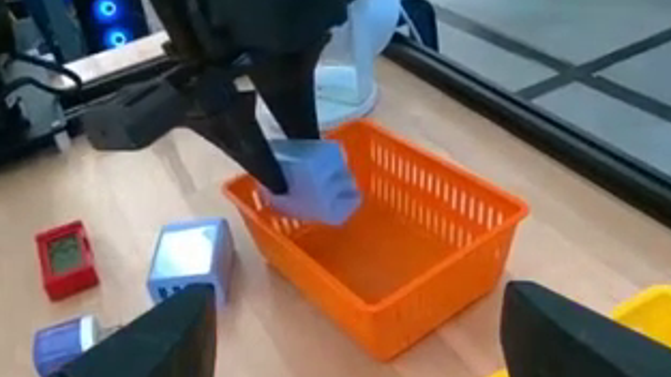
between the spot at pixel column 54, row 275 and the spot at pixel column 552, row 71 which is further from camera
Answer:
the spot at pixel column 552, row 71
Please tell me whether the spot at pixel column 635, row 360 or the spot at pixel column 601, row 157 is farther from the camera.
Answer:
the spot at pixel column 601, row 157
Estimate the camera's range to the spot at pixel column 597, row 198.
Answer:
0.461m
